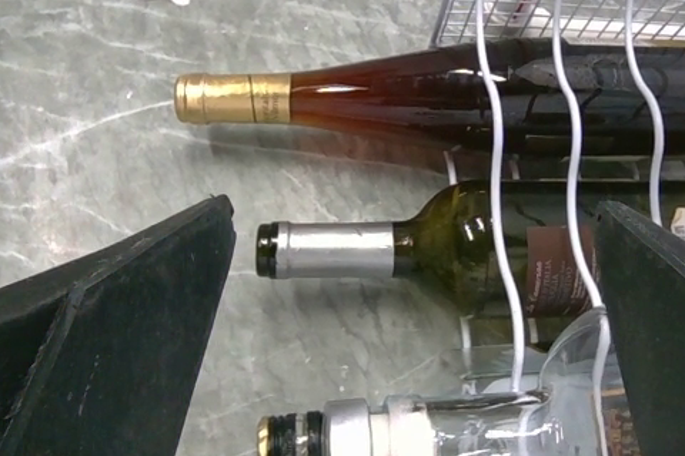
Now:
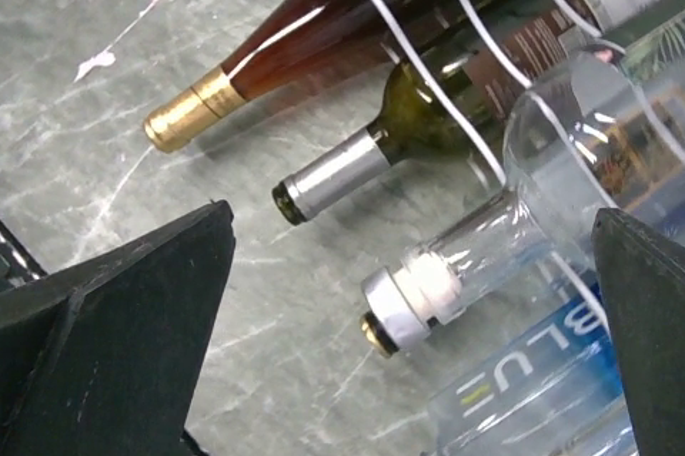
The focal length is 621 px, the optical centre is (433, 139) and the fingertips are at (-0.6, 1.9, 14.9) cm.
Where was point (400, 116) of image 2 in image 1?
[432, 234]
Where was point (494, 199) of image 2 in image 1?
[525, 398]
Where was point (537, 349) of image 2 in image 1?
out of view
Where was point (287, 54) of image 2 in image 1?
[348, 105]
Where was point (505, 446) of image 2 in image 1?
out of view
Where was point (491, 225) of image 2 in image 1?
[504, 426]
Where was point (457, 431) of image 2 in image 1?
out of view
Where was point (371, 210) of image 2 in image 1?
[335, 305]
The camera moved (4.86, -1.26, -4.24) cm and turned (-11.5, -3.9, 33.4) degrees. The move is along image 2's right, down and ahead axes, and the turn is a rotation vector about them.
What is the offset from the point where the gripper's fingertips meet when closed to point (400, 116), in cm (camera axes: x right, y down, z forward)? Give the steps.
Same point in image 1: (432, 234)
Lens distortion: small
Corrected for the turn = (432, 234) rotated by (11.5, 3.9, -33.4) degrees = (489, 89)
Shift in x = 489 - 400 = 89 px
Pixels from centre = 489 - 433 = 56 px
Depth = (focal length * move right - pixels from centre * move ahead) / shift = (621 * 4.86 - 56 * (-4.24)) / 89 = (3018.06 - (-237.44)) / 89 = 3255.5 / 89 = 36.6 cm
Right of the camera = (x - centre x) * depth / focal length = (400 - 433) * 36.6 / 621 = -1.9 cm
Down from the camera = (y - centre y) * depth / focal length = (116 - 139) * 36.6 / 621 = -1.4 cm
Offset = (right, down, depth) - fingertips = (-1.9, -1.4, 36.6) - (-0.6, 1.9, 14.9) = (-1.3, -3.3, 21.7) cm
Is that point where the fingertips would close? no
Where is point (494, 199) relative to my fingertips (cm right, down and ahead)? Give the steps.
Same point in image 1: (525, 398)
Lens distortion: small
Corrected for the turn = (525, 398) rotated by (11.5, 3.9, -33.4) degrees = (651, 171)
Shift in x = 651 - 494 = 157 px
Pixels from centre = 651 - 433 = 218 px
Depth = (focal length * move right - pixels from centre * move ahead) / shift = (621 * 4.86 - 218 * (-4.24)) / 157 = (3018.06 - (-924.32)) / 157 = 3942.38 / 157 = 25.1 cm
Right of the camera = (x - centre x) * depth / focal length = (494 - 433) * 25.1 / 621 = 2.5 cm
Down from the camera = (y - centre y) * depth / focal length = (199 - 139) * 25.1 / 621 = 2.4 cm
Offset = (right, down, depth) - fingertips = (2.5, 2.4, 25.1) - (-0.6, 1.9, 14.9) = (3.1, 0.5, 10.2) cm
Is that point where the fingertips would close? no
